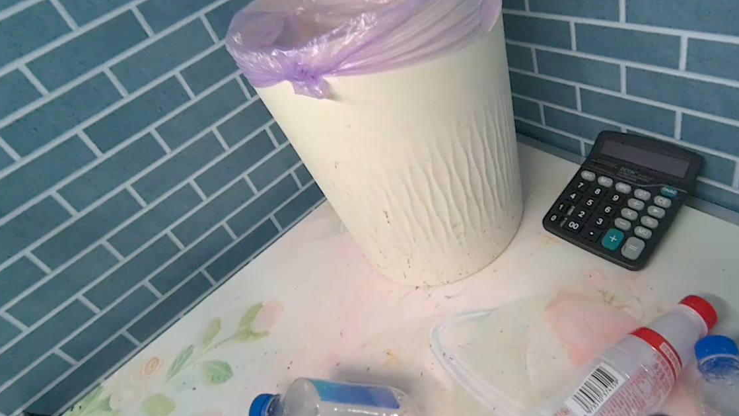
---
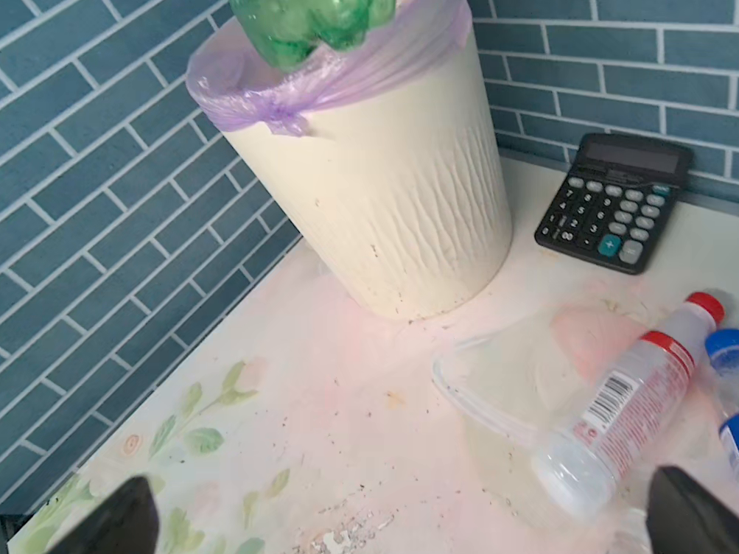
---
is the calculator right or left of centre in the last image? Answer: right
